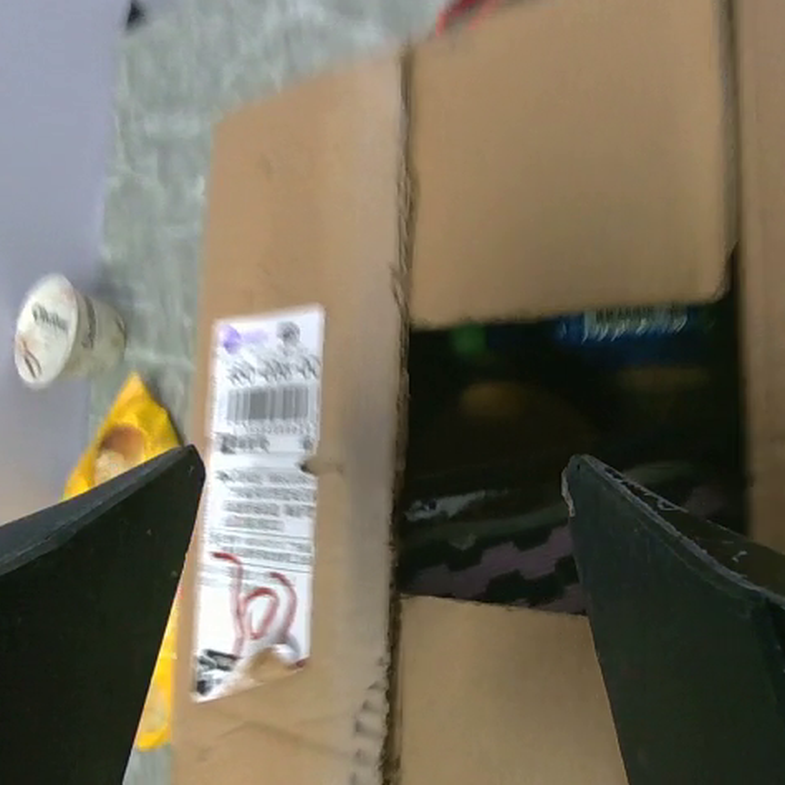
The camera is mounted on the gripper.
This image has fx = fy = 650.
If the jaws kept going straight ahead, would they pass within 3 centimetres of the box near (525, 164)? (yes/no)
No
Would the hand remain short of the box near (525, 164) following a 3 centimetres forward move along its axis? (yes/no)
Yes
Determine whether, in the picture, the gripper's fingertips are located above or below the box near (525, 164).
Below
